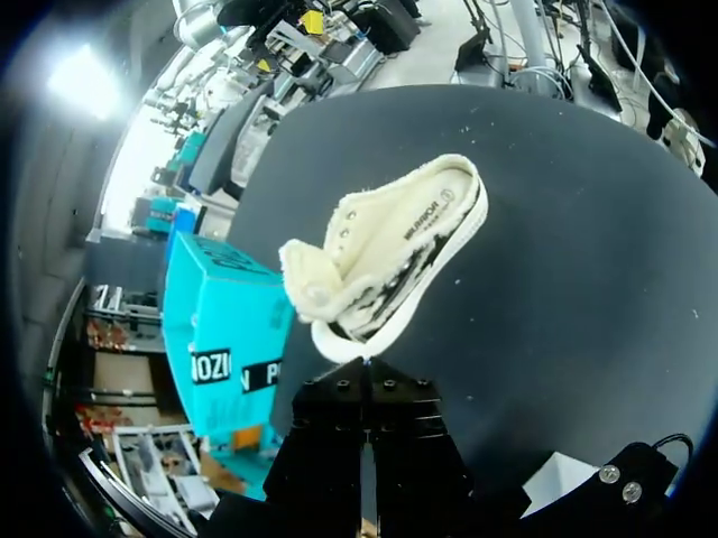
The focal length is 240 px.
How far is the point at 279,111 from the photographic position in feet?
3.383

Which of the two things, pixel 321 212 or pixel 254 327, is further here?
pixel 321 212

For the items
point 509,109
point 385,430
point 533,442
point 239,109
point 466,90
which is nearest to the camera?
point 385,430

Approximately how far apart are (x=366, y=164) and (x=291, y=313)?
258 millimetres

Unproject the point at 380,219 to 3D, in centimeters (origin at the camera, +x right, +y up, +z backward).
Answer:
(1.5, 5.6, -22.9)

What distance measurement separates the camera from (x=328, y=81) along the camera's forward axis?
5.347ft

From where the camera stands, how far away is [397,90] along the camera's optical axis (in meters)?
0.323

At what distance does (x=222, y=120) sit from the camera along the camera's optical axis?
135.0 cm

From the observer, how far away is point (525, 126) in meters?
0.198

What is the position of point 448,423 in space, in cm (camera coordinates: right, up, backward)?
(8.9, -15.9, -20.9)

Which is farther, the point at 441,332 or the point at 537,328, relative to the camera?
the point at 441,332

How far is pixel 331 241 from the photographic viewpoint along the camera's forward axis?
0.217 metres

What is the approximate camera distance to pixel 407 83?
4.108ft

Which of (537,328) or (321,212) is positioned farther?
(321,212)

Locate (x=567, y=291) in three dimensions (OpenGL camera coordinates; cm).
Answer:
(19.0, -1.6, -16.4)

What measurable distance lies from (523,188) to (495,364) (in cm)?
18.4

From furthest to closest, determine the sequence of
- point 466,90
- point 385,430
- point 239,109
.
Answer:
point 239,109, point 466,90, point 385,430

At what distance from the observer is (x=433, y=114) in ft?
0.900

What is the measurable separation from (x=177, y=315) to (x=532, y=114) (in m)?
0.873

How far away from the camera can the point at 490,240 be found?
0.710ft

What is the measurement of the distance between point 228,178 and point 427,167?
1145 millimetres

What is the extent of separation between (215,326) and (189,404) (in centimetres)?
22.4

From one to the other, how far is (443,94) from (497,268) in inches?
10.84
